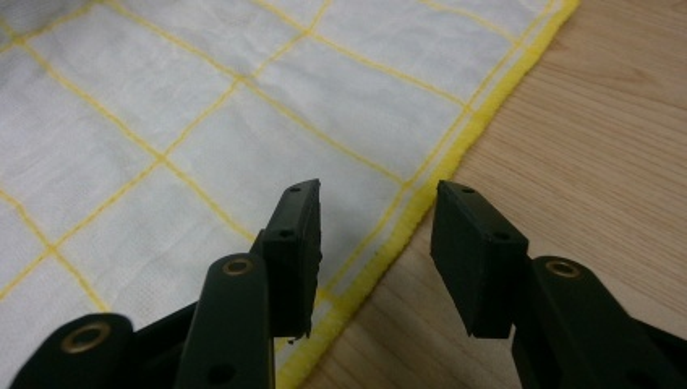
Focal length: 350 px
Q1. From this vantage point, how far off is the surface at 264,258?
A. 0.144 m B. 0.071 m
A1. B

Q2. Looking at this photo, what's the depth of the surface at 187,308?
A. 0.101 m B. 0.067 m
A2. B

Q3. What depth would a depth sensor at the camera report for the surface at 538,263?
A. 0.067 m B. 0.128 m
A3. A

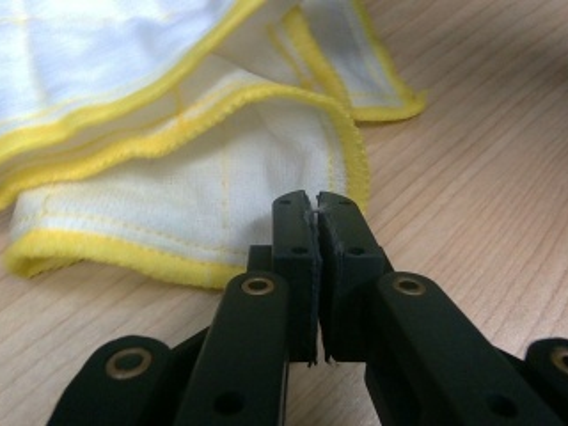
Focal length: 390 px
Q4. From this vantage point, how far off is the surface at 189,235?
A. 0.093 m B. 0.030 m C. 0.043 m D. 0.064 m
A4. A

Q5. Looking at this photo, what's the depth of the surface at 155,78?
A. 0.062 m B. 0.145 m C. 0.095 m
A5. C

Q6. What depth would a depth sensor at the camera report for the surface at 357,31?
A. 0.086 m B. 0.160 m
A6. B

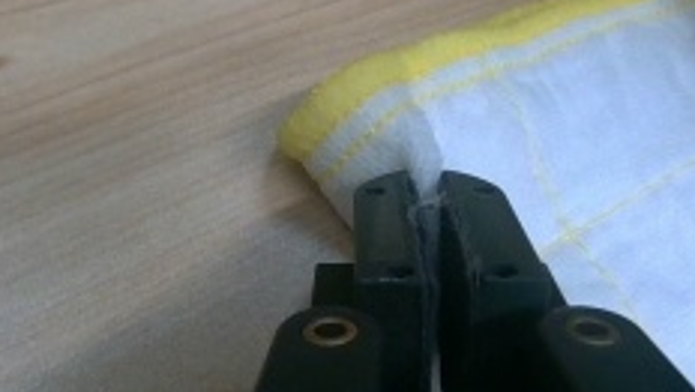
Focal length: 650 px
Q7. From this vantage point, how far off is the surface at 567,112?
A. 0.075 m B. 0.121 m
A7. B

Q8. Looking at this photo, what's the depth of the surface at 672,22?
A. 0.251 m B. 0.431 m C. 0.085 m D. 0.146 m
A8. D

Q9. What depth would a depth sensor at the camera report for the surface at 289,49?
A. 0.130 m B. 0.068 m C. 0.035 m
A9. A

